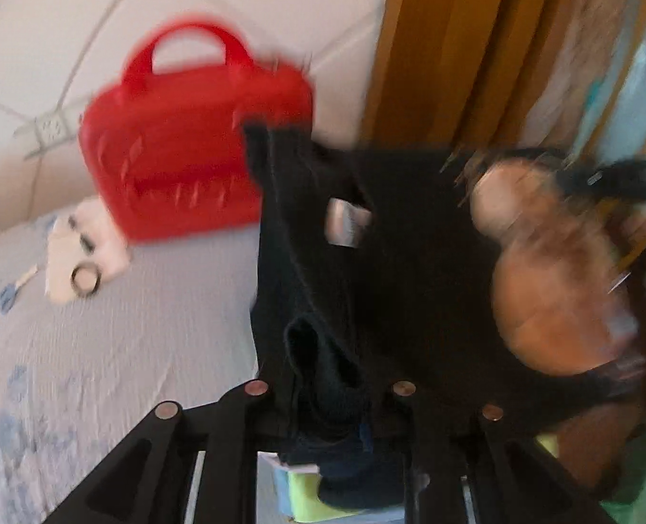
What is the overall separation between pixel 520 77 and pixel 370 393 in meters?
0.828

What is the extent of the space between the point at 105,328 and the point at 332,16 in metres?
0.675

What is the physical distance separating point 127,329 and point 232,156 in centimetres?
25.5

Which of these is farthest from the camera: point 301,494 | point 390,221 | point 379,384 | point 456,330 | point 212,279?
point 212,279

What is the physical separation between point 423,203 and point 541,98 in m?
0.905

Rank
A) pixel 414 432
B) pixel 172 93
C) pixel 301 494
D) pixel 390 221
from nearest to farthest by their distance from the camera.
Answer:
pixel 414 432, pixel 390 221, pixel 301 494, pixel 172 93

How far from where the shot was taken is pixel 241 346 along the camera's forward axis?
1.056 ft

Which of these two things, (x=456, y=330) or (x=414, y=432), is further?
(x=456, y=330)

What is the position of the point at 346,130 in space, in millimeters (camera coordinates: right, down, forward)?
(57, -330, 685)

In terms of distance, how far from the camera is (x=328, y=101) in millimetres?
607

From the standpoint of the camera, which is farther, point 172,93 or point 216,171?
point 216,171

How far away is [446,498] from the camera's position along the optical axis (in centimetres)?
4.0

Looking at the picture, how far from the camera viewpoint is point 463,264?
0.457ft

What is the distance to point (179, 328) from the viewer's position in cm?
32.4

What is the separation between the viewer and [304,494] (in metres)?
0.180

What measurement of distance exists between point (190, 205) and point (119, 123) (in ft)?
0.467

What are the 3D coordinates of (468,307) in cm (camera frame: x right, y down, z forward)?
(7.0, 2.2, 12.9)

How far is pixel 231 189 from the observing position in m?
0.337

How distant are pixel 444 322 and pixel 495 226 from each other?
0.065 meters

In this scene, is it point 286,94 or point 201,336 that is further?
point 201,336

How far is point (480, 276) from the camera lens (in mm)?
136

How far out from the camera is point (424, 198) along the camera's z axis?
15.4cm

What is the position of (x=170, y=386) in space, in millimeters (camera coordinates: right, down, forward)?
(-176, 142, 283)
